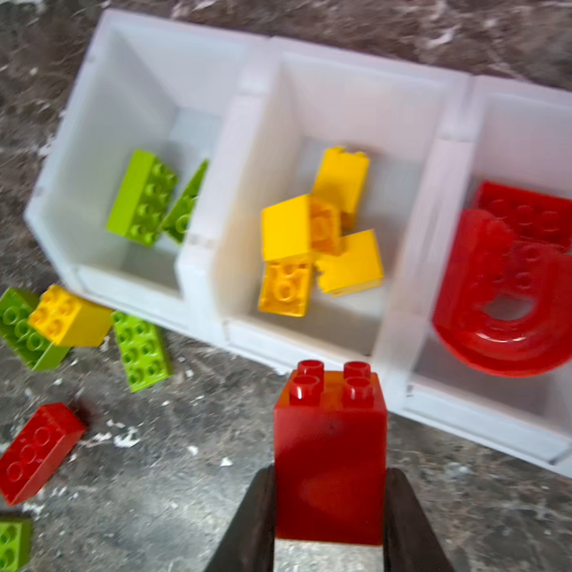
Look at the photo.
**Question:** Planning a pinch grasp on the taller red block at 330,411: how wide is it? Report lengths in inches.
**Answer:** 1.2 in

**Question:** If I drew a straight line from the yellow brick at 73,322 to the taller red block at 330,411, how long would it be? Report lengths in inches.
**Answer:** 9.4 in

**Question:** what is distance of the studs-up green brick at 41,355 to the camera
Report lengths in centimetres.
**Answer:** 26.2 cm

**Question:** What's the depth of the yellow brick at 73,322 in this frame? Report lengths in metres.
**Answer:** 0.237 m

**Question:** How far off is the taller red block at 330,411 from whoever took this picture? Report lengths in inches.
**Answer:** 3.4 in

